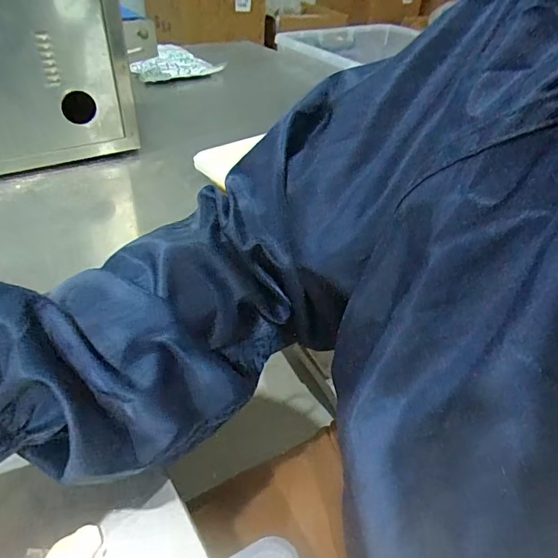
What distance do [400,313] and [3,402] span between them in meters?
0.19

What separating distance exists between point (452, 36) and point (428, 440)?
195 millimetres

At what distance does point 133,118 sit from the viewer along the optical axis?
676 mm

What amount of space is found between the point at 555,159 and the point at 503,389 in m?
0.09

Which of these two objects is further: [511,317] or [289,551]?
[289,551]

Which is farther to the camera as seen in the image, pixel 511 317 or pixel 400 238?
pixel 400 238

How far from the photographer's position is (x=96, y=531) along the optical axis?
0.26 meters

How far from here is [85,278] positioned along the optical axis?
10.12 inches

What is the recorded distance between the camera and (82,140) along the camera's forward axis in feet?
2.10

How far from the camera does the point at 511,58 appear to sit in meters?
0.17

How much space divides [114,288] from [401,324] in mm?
165

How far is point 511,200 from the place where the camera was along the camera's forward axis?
0.545 feet

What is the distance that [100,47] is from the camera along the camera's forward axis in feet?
1.92

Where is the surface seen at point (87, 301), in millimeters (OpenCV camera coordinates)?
(-111, 13, 248)

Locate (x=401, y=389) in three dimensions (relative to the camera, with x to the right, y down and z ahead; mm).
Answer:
(57, 51, 198)

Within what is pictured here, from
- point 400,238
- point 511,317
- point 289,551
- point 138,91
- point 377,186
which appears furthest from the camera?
point 138,91

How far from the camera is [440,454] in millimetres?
178

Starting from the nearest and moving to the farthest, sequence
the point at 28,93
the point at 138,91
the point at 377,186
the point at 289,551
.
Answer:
the point at 377,186
the point at 289,551
the point at 28,93
the point at 138,91

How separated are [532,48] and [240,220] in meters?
0.18

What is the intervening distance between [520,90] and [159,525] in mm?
300

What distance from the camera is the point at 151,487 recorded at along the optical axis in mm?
287

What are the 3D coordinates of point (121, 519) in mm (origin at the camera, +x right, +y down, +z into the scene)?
(-99, 152, 270)

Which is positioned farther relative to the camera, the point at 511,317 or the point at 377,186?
the point at 377,186
